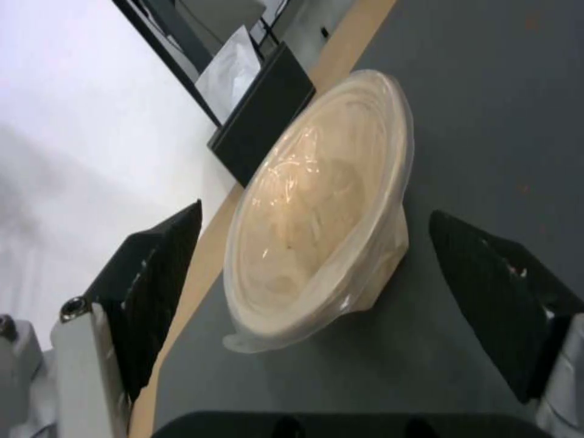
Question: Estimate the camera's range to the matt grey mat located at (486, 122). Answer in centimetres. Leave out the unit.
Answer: 20.1

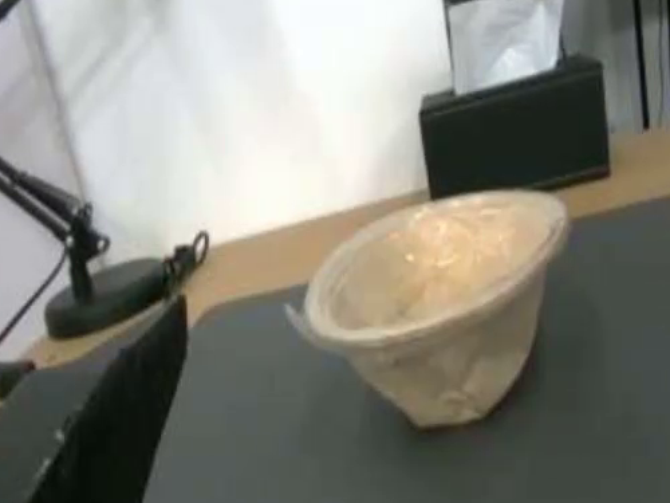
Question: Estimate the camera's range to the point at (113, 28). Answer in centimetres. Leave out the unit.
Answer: 89.0

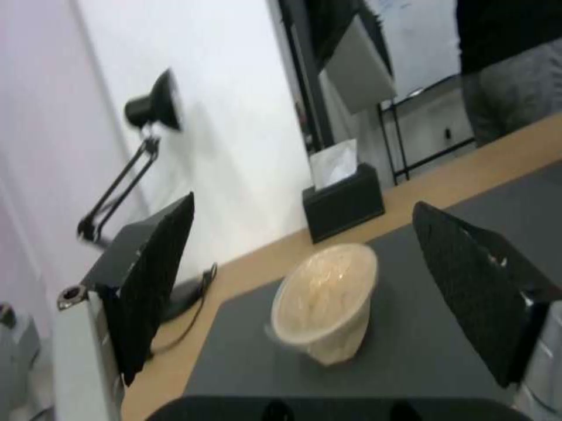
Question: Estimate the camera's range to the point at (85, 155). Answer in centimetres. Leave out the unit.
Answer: 87.4

